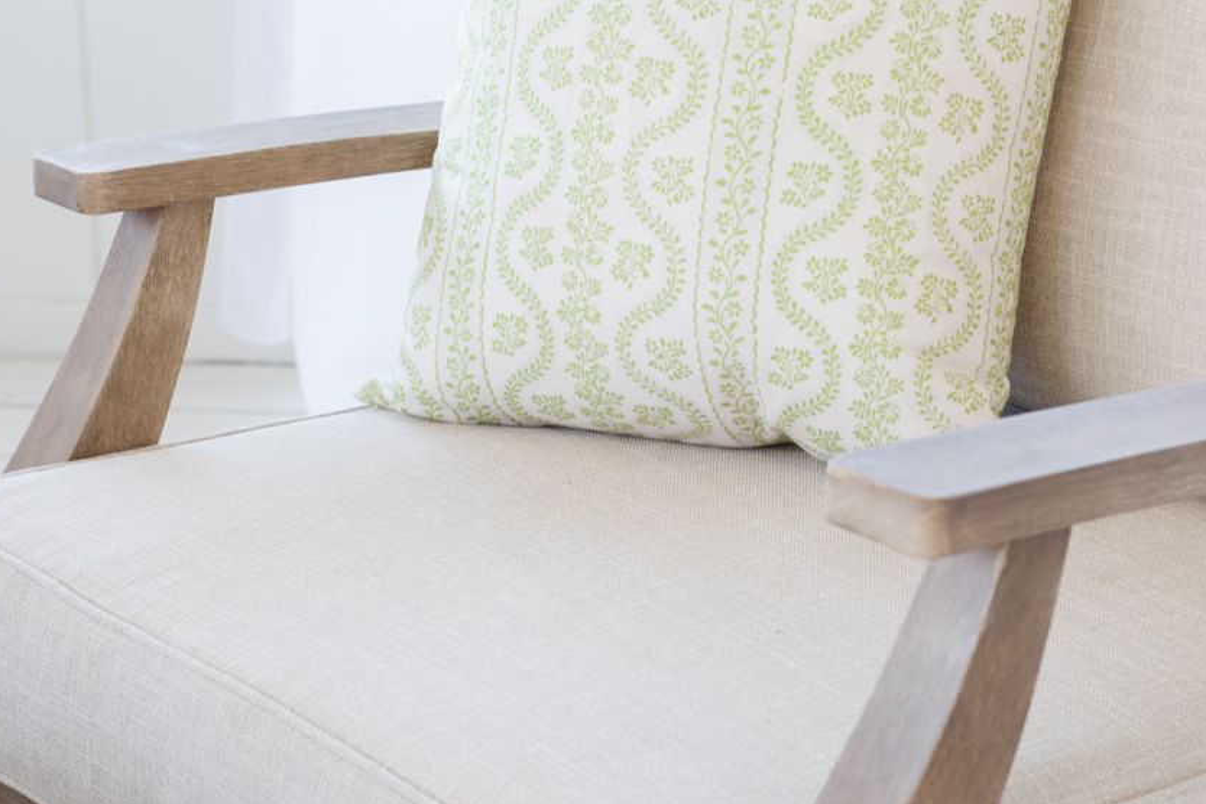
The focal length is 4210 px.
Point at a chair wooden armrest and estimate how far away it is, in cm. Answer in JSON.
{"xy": [175, 253], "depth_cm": 283.1}
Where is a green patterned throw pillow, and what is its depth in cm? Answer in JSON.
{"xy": [742, 114], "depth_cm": 268.0}
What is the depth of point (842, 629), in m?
2.529
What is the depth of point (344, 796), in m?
2.428
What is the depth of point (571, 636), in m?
2.516
